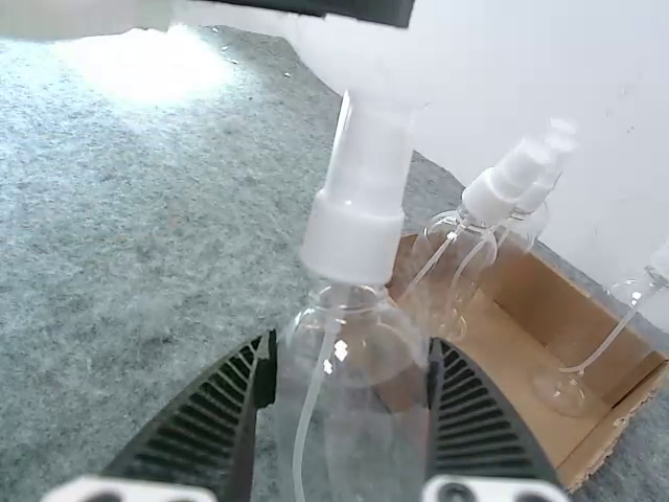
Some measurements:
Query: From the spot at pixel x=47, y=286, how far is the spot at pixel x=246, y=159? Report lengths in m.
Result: Roughly 0.191 m.
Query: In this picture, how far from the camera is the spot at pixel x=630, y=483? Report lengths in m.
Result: I'd say 0.260 m.
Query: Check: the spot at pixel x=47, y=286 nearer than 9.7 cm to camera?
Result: Nope.
